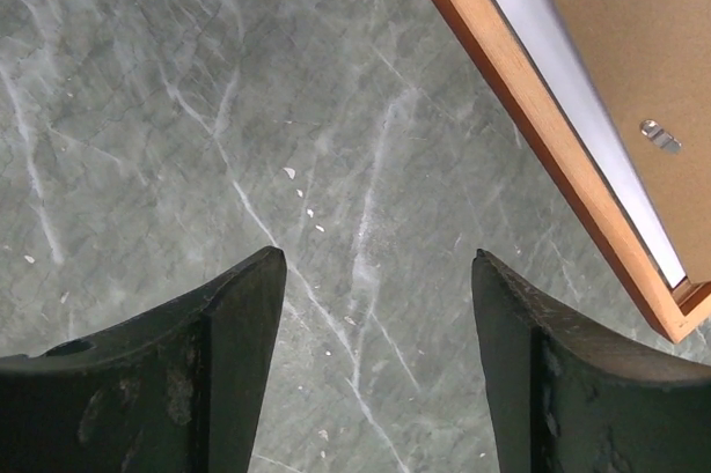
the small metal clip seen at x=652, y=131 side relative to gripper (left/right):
right
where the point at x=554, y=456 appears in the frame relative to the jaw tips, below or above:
below
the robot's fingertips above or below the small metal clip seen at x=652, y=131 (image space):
below
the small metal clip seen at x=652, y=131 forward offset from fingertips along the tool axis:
10.6 cm
